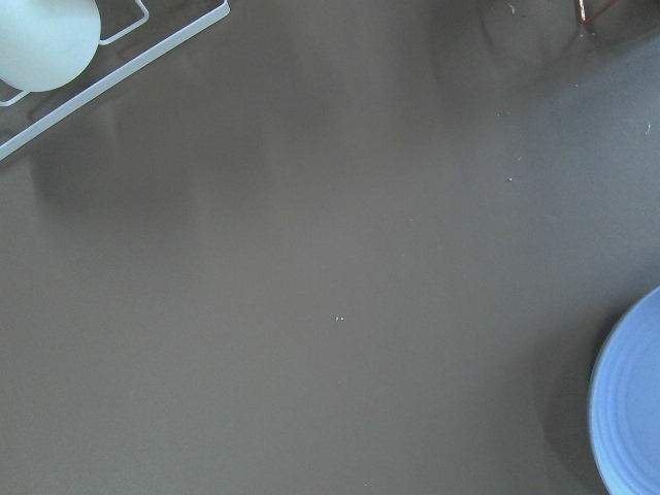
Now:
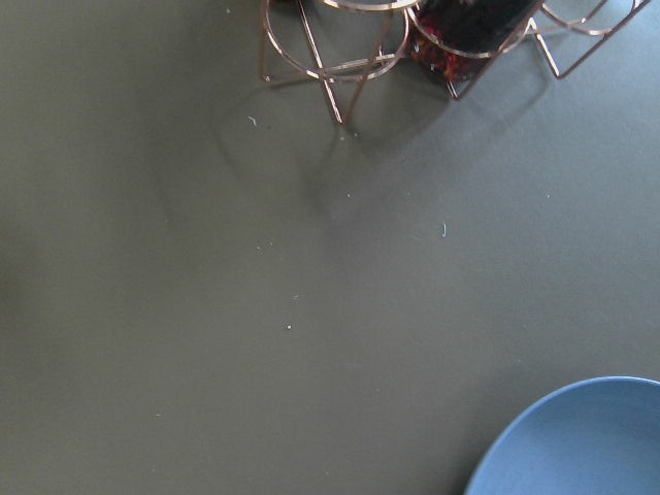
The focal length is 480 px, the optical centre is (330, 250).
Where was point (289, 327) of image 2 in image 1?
[510, 179]
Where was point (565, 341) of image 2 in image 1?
out of view
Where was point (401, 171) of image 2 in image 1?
[624, 72]
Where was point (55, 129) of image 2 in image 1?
out of view
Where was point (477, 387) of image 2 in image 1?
[642, 255]
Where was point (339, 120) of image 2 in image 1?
[583, 18]
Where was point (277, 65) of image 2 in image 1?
out of view
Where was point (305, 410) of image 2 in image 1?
[510, 241]
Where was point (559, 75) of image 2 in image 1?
out of view
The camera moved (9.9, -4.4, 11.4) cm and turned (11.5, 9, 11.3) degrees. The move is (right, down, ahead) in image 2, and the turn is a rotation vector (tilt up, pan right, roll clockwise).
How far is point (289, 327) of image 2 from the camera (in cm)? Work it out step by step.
In image 1: (510, 179)
Lens distortion: small
Without the rotation = (510, 179) rotated by (-11.5, -9, -11.3) degrees = (419, 252)
Parallax in x = 419 - 289 = 130 px
Pixels from centre = 419 - 330 = 89 px
Depth = (focal length * move right - pixels from centre * move ahead) / parallax = (480 * 9.9 - 89 * 11.4) / 130 = (4752 - 1014.6) / 130 = 3737.4 / 130 = 28.7 cm
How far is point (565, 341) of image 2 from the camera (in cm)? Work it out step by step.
In image 1: out of view, so can't triangulate
Estimated depth: about 31.6 cm
